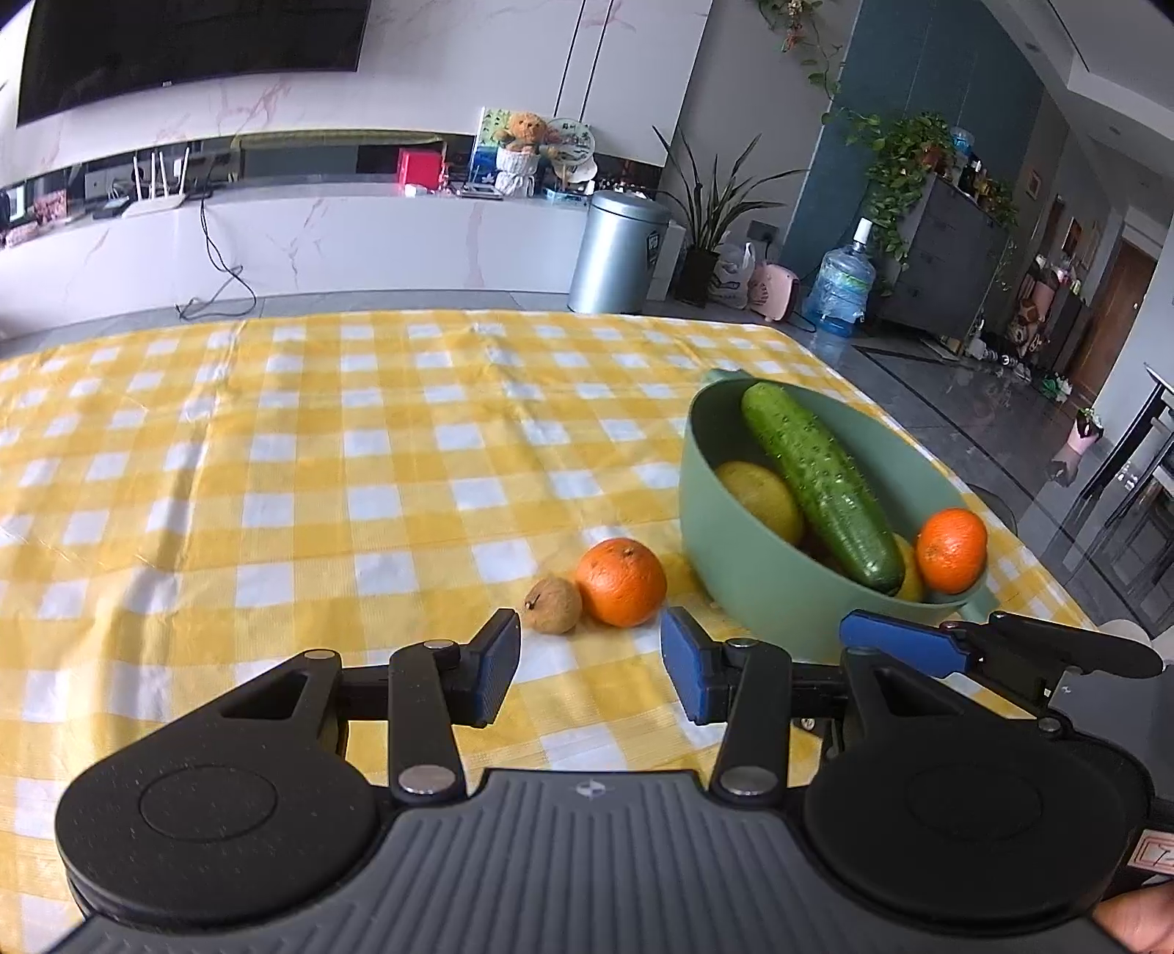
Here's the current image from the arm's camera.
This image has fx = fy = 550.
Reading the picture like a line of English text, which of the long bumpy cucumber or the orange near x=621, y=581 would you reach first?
the orange
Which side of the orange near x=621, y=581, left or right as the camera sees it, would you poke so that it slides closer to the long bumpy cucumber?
left
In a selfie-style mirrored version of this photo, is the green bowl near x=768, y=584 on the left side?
yes
